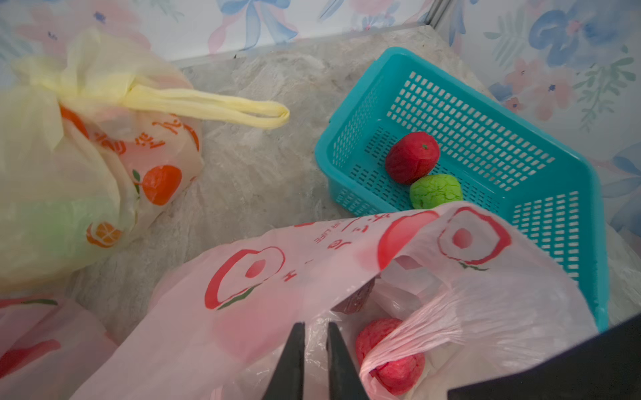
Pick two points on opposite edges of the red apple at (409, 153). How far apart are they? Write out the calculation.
Actual size ≈ 6.2 cm
Opposite edges: (399, 141), (426, 174)
Size in the image = sqrt((426 - 399)^2 + (174 - 141)^2) = 43 px
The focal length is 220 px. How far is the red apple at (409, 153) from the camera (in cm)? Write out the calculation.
Distance = focal length * actual size / size in the image = 220 * 6.2 / 43 = 31.7 cm
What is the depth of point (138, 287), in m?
0.25
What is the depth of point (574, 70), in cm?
44.9
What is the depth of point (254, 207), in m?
0.31
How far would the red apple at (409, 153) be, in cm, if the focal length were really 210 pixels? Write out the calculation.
Distance = focal length * actual size / size in the image = 210 * 6.2 / 43 = 30.3 cm
